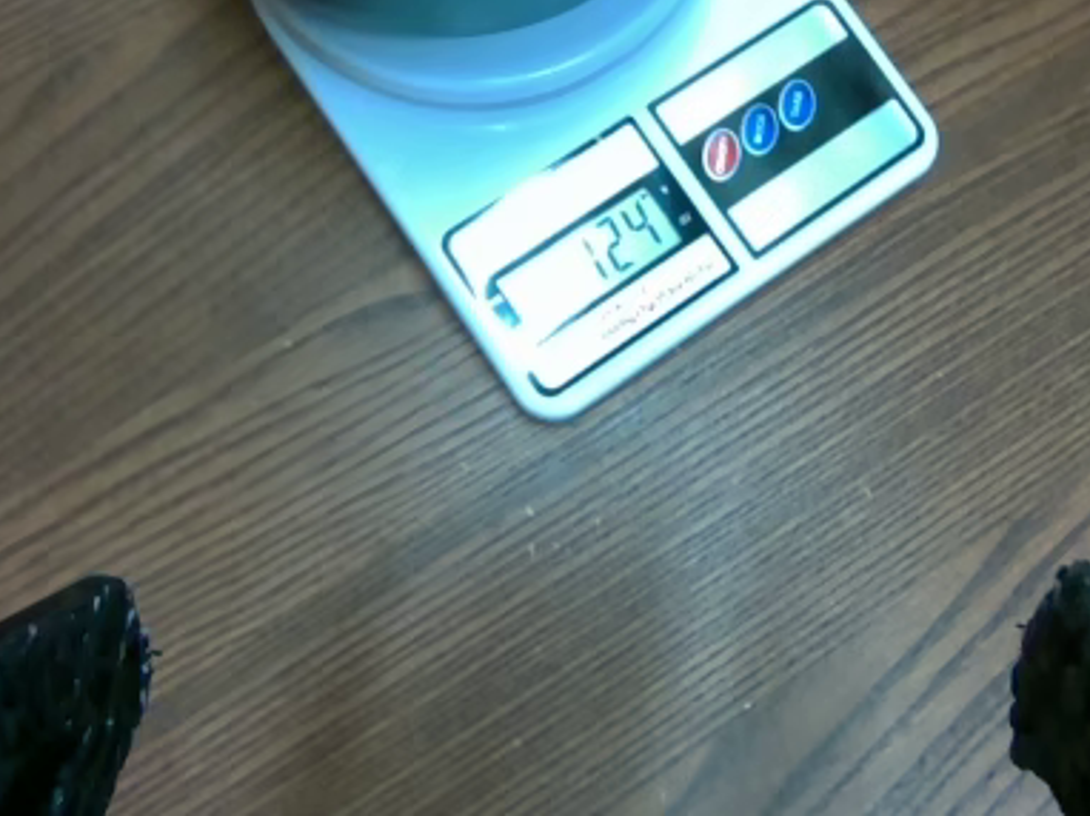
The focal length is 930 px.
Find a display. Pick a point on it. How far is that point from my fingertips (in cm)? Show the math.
Where the fingertips would meet: at (591, 632), depth ≈ 9.5 cm
Display: at (617, 243), depth ≈ 26.7 cm
Ahead = object depth - fingertip depth = 26.7 - 9.5 = 17.2 cm
Right of the fingertips ≈ 0.6 cm
Down from the fingertips ≈ -5.1 cm
Distance = sqrt(ahead^2 + right^2 + down^2) = sqrt(17.2^2 + 0.6^2 + (-5.1)^2) = 18.0 cm
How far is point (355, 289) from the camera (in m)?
0.281
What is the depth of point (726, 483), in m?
0.269
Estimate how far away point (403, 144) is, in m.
0.269
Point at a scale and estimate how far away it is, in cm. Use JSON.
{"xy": [617, 155], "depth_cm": 27.1}
